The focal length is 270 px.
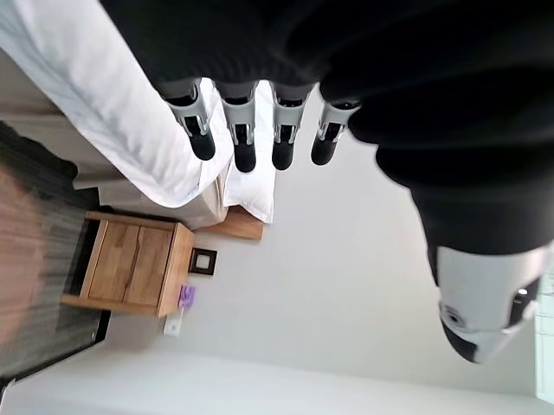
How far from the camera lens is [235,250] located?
1.259 meters

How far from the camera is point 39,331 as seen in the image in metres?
0.839

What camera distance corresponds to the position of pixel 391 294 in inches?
51.59

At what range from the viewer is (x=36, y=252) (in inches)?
30.85

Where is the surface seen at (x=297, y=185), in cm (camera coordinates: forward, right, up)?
(134.8, 7.7, 19.2)

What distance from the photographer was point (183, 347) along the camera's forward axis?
116.0 centimetres

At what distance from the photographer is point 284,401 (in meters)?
0.923

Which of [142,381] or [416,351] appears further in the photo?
[416,351]

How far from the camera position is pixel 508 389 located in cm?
128.2

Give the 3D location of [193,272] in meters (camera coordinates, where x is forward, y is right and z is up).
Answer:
(1.218, -0.397, -0.221)

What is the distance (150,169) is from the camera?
414 mm

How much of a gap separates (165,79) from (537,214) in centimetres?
9.8

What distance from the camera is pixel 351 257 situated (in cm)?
132.1

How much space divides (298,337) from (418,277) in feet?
2.178

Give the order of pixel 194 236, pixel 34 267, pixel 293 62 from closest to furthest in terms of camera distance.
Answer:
pixel 293 62, pixel 34 267, pixel 194 236

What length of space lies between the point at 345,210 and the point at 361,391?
0.799 meters

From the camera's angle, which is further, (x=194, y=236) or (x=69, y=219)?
(x=194, y=236)

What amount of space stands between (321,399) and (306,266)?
0.530m

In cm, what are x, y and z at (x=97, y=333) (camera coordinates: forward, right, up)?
(113.5, -77.0, -45.9)

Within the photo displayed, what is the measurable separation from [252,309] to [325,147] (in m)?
1.162

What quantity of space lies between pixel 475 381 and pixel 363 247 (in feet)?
2.664

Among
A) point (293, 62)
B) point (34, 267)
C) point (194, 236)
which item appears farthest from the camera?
point (194, 236)

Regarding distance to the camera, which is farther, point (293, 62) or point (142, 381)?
point (142, 381)
